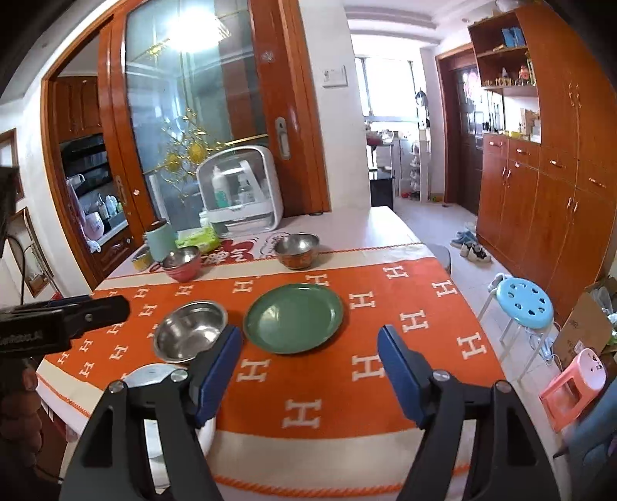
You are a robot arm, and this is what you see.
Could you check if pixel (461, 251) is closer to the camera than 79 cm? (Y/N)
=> N
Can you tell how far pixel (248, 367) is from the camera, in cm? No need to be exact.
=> 34 cm
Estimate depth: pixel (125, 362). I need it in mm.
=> 347 mm
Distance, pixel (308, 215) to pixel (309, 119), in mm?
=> 359 mm
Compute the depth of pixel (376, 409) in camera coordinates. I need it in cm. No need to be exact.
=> 25 cm
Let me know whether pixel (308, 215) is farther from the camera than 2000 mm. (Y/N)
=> N
